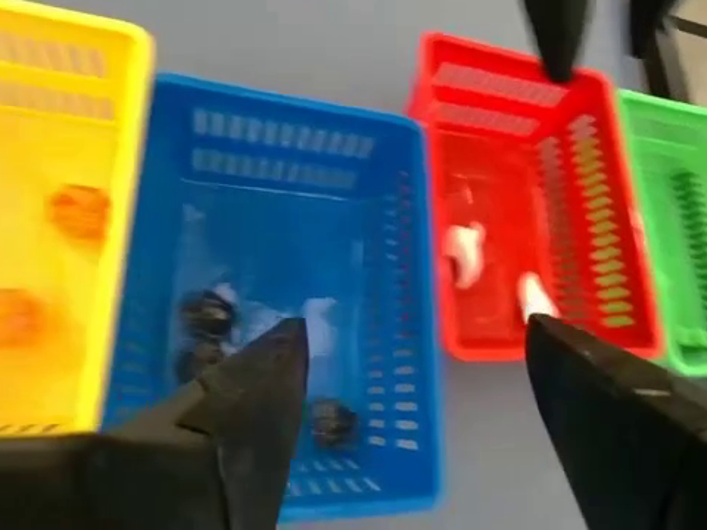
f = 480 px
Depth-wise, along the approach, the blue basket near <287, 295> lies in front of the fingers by 10.6 cm.
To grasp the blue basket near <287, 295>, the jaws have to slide left.
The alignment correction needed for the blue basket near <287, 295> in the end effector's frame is 4.8 cm left and 3.5 cm down.
